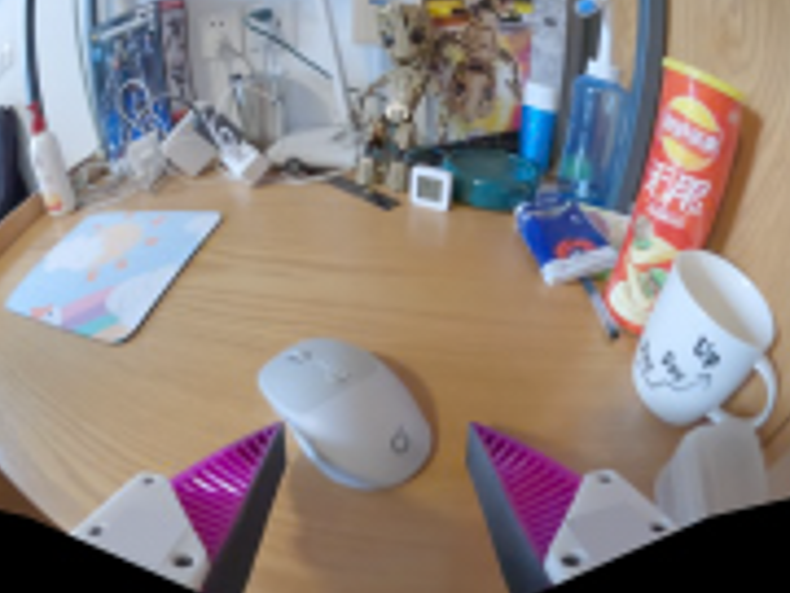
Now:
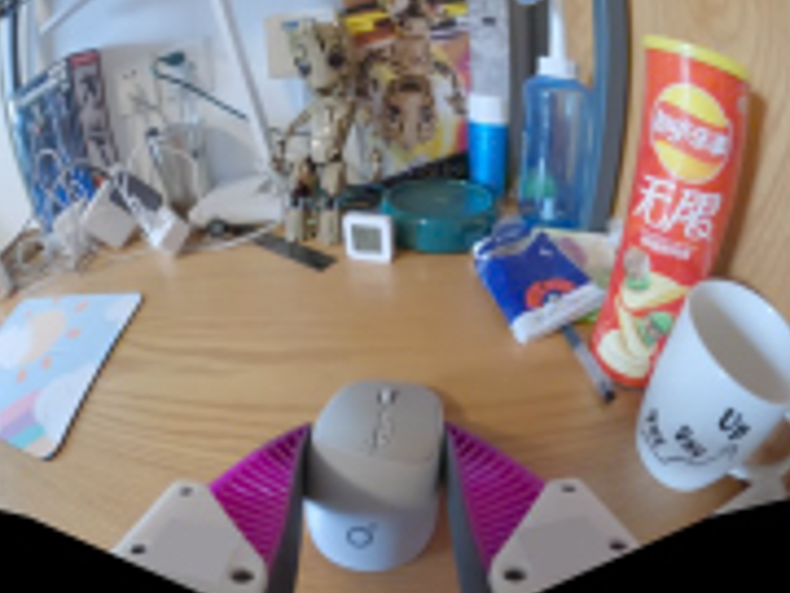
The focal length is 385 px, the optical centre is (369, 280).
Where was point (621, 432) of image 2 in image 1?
[620, 364]
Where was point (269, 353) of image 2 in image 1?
[342, 266]
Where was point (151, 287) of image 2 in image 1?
[229, 210]
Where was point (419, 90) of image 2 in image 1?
[483, 72]
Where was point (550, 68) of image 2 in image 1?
[597, 70]
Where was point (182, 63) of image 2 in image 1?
[269, 20]
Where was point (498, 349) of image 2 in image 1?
[528, 286]
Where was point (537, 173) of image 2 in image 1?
[576, 157]
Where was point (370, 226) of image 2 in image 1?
[434, 178]
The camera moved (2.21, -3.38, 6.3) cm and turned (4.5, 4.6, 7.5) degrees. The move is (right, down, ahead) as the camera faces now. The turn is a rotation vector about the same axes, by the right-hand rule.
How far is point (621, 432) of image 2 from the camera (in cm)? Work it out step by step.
In image 1: (620, 364)
Lens distortion: too large to triangulate
Depth by eye ≈ 17.9 cm
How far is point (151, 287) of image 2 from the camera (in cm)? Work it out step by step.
In image 1: (229, 210)
Lens distortion: too large to triangulate
Depth by eye ≈ 35.5 cm
